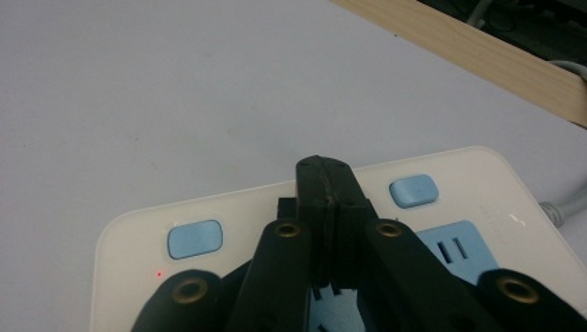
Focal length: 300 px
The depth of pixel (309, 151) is 0.162 m.
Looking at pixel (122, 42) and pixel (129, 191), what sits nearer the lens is pixel (129, 191).
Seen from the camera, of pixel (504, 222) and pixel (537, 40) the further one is pixel (537, 40).
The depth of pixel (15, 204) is 0.134 m.
